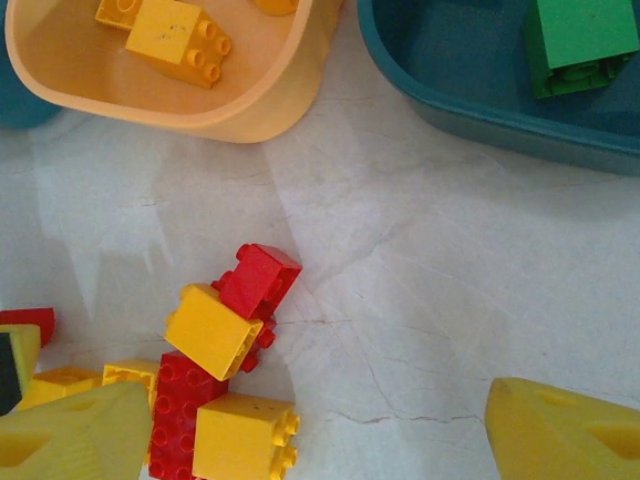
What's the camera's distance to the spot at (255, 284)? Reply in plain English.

Along the camera's viewing axis, the spot at (255, 284) is 203 millimeters out.

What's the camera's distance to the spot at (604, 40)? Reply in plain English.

Along the camera's viewing axis, the spot at (604, 40) is 168 millimeters out.

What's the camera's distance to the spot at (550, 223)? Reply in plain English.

Along the camera's viewing axis, the spot at (550, 223) is 200 millimeters out.

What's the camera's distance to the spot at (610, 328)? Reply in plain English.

Along the camera's viewing axis, the spot at (610, 328) is 190 millimeters out.

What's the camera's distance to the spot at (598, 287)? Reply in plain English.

Along the camera's viewing axis, the spot at (598, 287) is 193 millimeters out.

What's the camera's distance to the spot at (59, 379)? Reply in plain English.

Along the camera's viewing axis, the spot at (59, 379) is 239 millimeters out.

